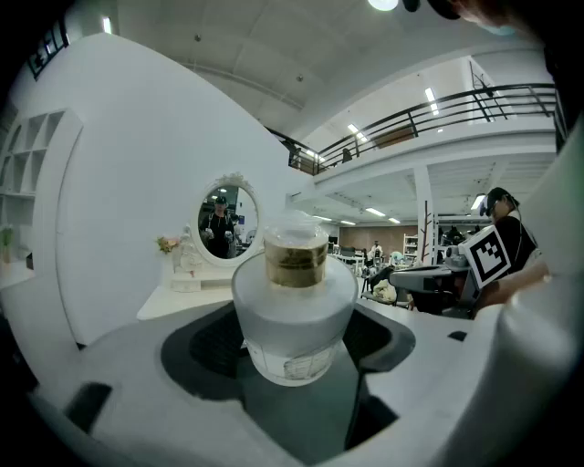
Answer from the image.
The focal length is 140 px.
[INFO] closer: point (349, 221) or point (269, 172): point (269, 172)
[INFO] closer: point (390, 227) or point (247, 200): point (247, 200)
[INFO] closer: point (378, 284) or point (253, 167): point (253, 167)
